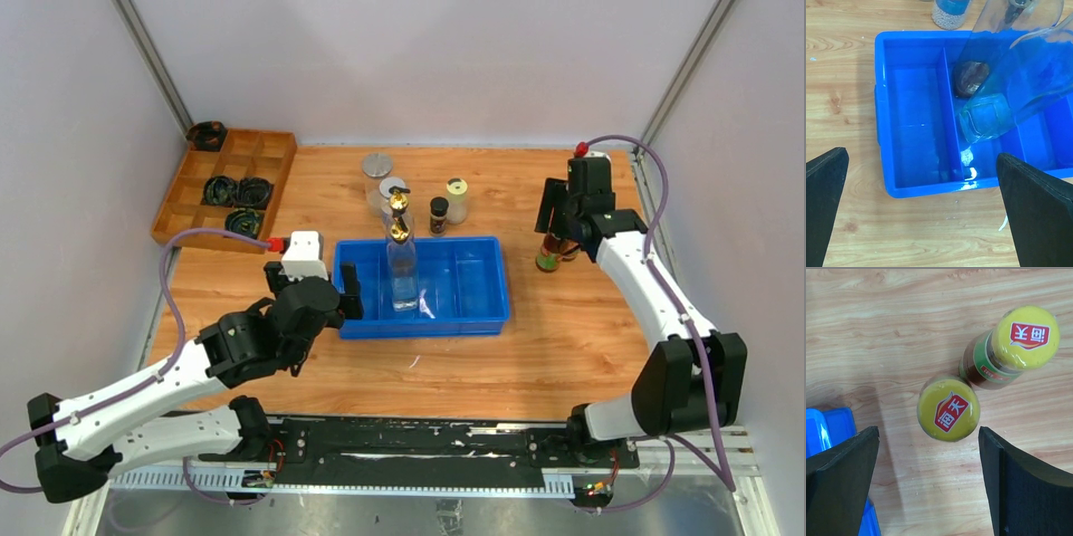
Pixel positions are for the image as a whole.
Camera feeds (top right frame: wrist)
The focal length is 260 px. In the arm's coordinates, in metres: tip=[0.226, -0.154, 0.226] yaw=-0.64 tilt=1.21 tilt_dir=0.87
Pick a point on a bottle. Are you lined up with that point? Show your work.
Bottle: at (1029, 80)
Spot straight below the gripper: (903, 183)
Error right in the picture ≈ 0.092 m
Error up in the picture ≈ 0.072 m
Picture right, in the arm's axes = (cos(yaw), sin(yaw)) = (cos(-0.64), sin(-0.64)) = (0.802, -0.597)
Picture up, in the arm's axes = (-sin(yaw), cos(yaw)) = (0.597, 0.802)
Move = error right · picture right + error up · picture up = 0.092 · (0.802, -0.597) + 0.072 · (0.597, 0.802) = (0.117, 0.003) m
New position = tip + move = (0.226, -0.154) + (0.117, 0.003) = (0.343, -0.151) m
Distance to move = √(0.117² + 0.003²) = 0.117 m
Lined up (within 0.02 m)? 0.117 ≥ 0.02, so no
